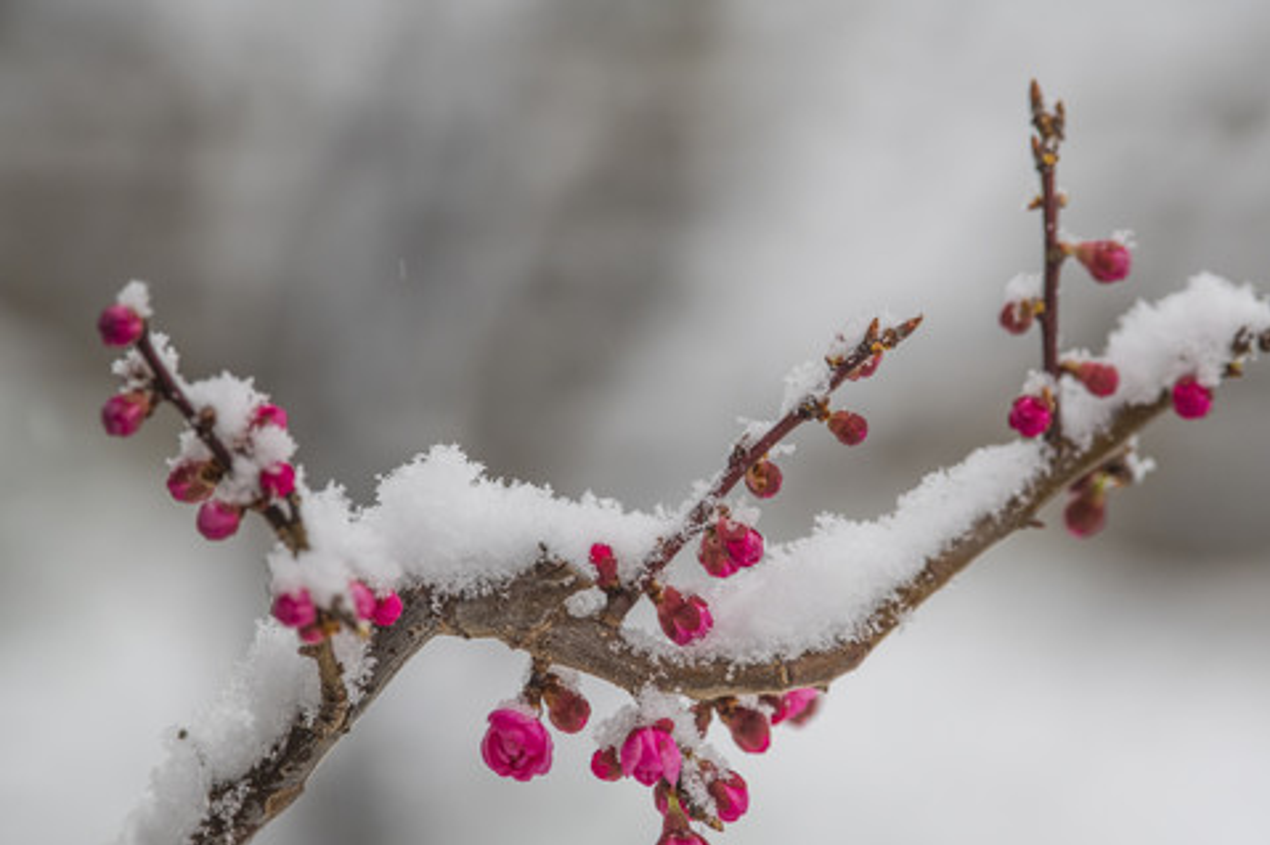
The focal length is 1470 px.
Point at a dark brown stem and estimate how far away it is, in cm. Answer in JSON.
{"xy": [764, 446], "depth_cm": 21.7}
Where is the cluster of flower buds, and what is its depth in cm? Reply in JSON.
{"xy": [695, 774], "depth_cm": 22.8}
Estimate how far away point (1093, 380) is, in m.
0.20
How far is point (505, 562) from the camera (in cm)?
22.8
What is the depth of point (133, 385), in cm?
19.3
